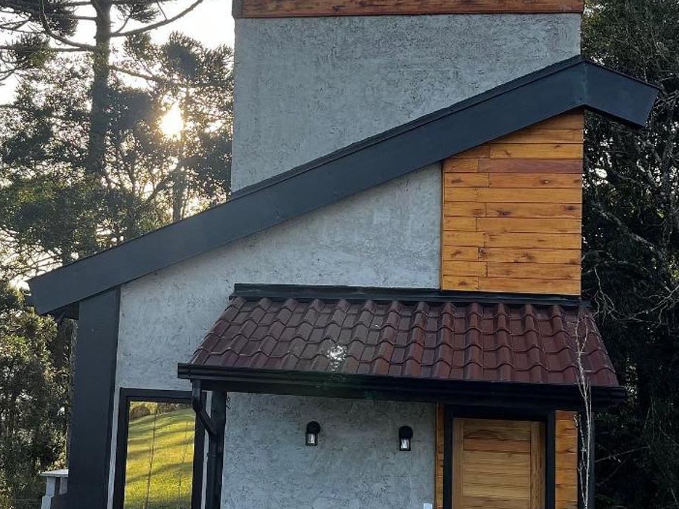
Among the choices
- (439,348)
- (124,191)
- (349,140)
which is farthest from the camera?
(124,191)

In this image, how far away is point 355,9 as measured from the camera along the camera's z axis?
988cm

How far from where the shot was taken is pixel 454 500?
25.2 feet

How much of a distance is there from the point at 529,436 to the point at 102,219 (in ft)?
44.8

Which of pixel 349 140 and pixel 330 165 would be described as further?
pixel 349 140

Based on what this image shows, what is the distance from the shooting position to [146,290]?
7.90 m

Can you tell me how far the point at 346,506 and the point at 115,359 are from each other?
2241 millimetres

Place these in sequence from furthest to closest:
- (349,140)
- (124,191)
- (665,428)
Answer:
(124,191) > (665,428) > (349,140)

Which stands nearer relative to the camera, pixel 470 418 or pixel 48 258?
pixel 470 418

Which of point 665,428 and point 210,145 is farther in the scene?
point 210,145

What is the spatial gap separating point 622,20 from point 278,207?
27.9 feet

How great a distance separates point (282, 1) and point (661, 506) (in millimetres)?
8605

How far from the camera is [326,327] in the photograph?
7380 millimetres

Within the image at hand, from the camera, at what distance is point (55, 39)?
70.7ft

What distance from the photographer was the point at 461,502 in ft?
25.2

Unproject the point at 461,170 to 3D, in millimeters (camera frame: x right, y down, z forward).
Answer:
(1010, -704, 8013)

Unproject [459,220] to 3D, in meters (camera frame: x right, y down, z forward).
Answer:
(0.99, -0.29, 7.98)

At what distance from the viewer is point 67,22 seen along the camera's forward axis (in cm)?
2164

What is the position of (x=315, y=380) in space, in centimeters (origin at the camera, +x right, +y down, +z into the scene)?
(-18, 90, 676)

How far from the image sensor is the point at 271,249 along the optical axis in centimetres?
801

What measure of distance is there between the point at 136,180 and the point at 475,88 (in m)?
12.3

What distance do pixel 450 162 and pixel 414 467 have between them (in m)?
2.53

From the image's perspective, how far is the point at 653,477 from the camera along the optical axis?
1353 cm
